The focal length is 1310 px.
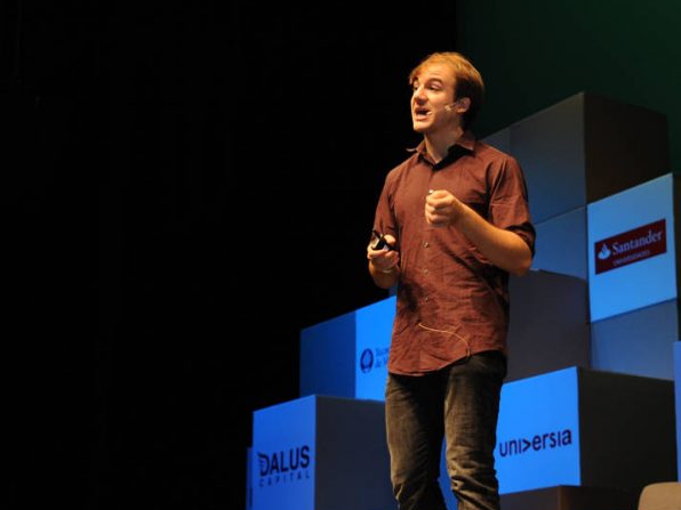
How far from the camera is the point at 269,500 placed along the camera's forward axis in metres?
4.36

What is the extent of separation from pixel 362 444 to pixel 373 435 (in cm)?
6

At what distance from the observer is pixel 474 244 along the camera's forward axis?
1.95 m

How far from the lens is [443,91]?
6.88 ft

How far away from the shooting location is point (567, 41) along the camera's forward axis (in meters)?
5.41

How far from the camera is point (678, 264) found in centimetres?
379

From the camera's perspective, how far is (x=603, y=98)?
4302mm

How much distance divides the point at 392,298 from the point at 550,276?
57 cm

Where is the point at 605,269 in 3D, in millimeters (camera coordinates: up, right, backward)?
(-46, 826, -4056)

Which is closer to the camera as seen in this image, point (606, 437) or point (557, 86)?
point (606, 437)

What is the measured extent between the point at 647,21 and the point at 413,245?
320 cm

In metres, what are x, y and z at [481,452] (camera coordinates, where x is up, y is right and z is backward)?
(-0.28, 0.20, -1.87)

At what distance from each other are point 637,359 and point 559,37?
197 cm

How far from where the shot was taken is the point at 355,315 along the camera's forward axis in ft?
15.4

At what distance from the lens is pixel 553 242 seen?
171 inches

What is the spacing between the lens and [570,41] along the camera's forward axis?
17.7 ft

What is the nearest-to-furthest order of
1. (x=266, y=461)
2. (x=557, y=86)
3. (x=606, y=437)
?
(x=606, y=437) → (x=266, y=461) → (x=557, y=86)

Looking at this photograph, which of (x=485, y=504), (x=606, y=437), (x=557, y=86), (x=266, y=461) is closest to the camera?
(x=485, y=504)

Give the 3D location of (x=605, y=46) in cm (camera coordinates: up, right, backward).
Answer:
(83, 105, -517)

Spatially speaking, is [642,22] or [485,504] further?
[642,22]

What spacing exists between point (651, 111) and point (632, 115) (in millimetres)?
113

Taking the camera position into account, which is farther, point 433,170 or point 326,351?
point 326,351

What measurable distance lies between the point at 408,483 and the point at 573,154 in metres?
2.50
